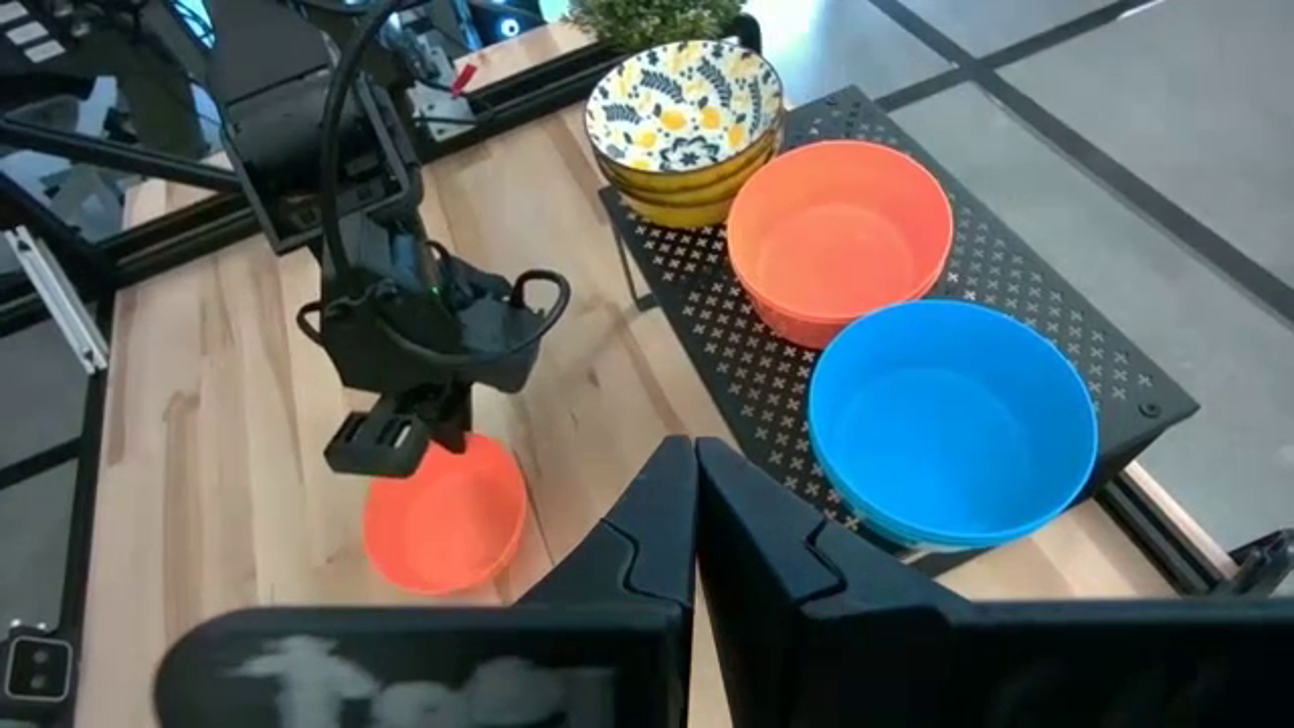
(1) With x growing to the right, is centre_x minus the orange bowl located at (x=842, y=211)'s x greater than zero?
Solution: no
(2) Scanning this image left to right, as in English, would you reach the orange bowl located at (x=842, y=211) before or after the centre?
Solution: after
